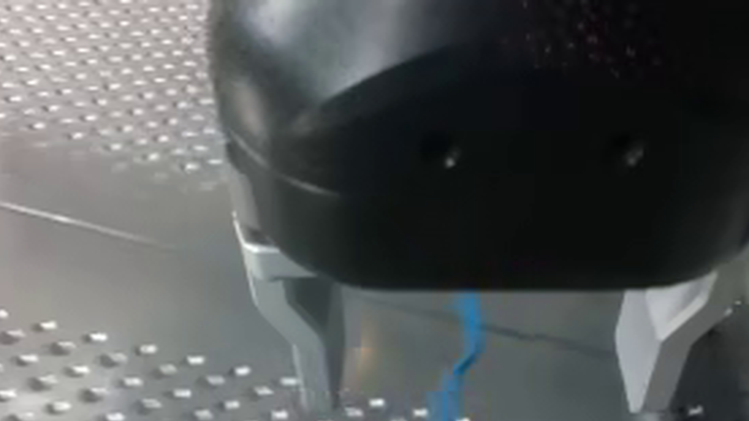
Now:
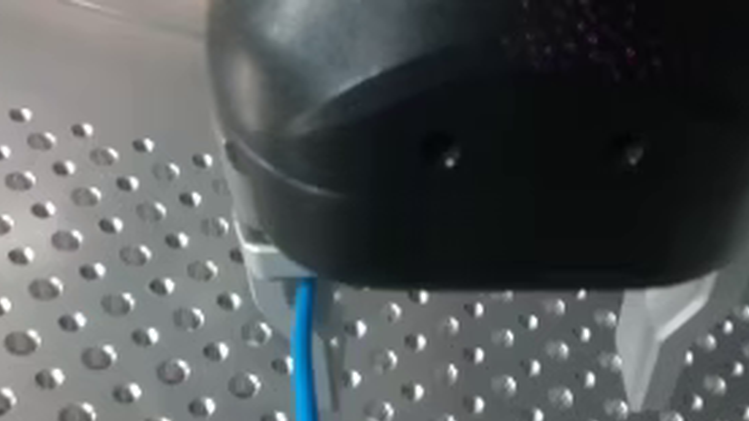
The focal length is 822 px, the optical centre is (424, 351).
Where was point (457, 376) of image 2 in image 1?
out of view
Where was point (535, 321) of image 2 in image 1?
out of view
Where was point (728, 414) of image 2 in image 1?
out of view
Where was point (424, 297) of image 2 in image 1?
out of view
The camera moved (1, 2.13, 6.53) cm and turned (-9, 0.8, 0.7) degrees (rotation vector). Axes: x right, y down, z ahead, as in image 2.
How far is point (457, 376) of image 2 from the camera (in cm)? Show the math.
Same point in image 1: out of view, so can't triangulate
Depth by eye ≈ 26.2 cm
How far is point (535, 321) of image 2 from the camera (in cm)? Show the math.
Same point in image 1: out of view, so can't triangulate
Depth by eye ≈ 28.7 cm
